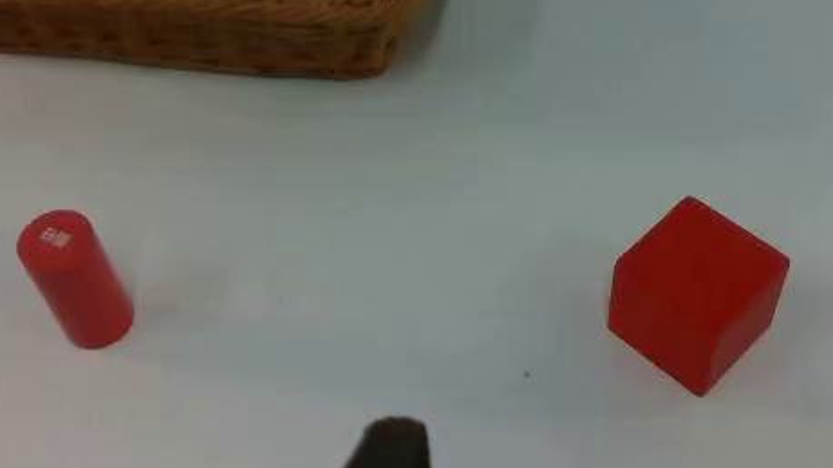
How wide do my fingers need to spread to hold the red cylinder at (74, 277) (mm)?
The breadth of the red cylinder at (74, 277) is about 29 millimeters.
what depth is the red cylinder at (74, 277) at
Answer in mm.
The red cylinder at (74, 277) has a depth from the camera of 433 millimeters.
